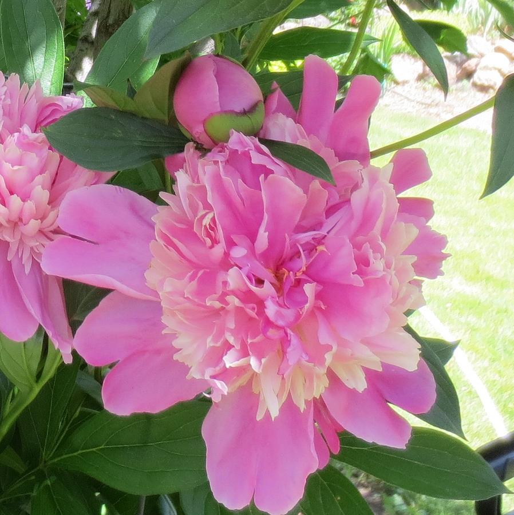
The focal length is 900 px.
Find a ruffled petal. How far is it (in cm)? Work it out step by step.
Location: (104, 239)
Edges: (84, 187), (126, 294)
Apparent size = √((126 − 84)² + (294 − 187)²) = 115 px
Actual size ≈ 4.2 cm
Distance from the camera = focal length × actual size / apparent size = 900 × 4.2 / 115 = 32.9 cm
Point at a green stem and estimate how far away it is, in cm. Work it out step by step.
Location: (434, 129)
Edges: (372, 157), (493, 102)
Apparent size = √((493 − 372)² + (157 − 102)²) = 133 px
Actual size ≈ 5.7 cm
Distance from the camera = focal length × actual size / apparent size = 900 × 5.7 / 133 = 38.6 cm
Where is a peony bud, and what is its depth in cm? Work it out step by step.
Location: (217, 100)
Edges: (179, 79), (261, 124)
Apparent size = √((261 − 179)² + (124 − 79)²) = 94 px
Actual size ≈ 3.4 cm
Distance from the camera = focal length × actual size / apparent size = 900 × 3.4 / 94 = 32.6 cm
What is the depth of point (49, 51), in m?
0.46
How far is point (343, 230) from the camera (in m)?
0.33
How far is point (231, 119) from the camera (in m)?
0.32
